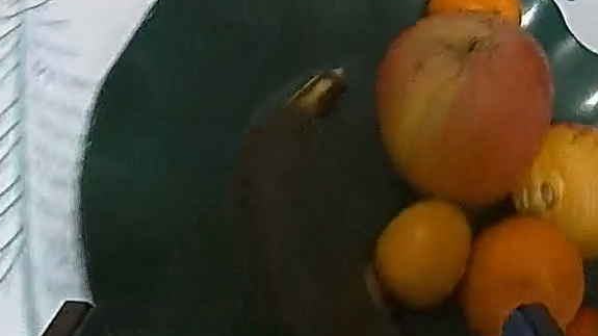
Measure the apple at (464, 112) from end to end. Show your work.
Physical span ≈ 6.7 cm
Endpoints: (464, 11), (464, 205)
Span in pixels = 205 − 11 = 194 px
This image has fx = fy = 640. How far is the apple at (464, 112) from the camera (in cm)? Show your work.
Distance from the camera = focal length × physical span ÷ span in pixels = 640 × 6.7 ÷ 194 = 22.1 cm
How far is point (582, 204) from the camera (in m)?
0.22
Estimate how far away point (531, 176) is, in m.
0.23
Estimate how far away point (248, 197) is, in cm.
20.5
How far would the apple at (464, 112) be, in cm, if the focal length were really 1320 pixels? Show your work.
Distance from the camera = focal length × physical span ÷ span in pixels = 1320 × 6.7 ÷ 194 = 45.6 cm
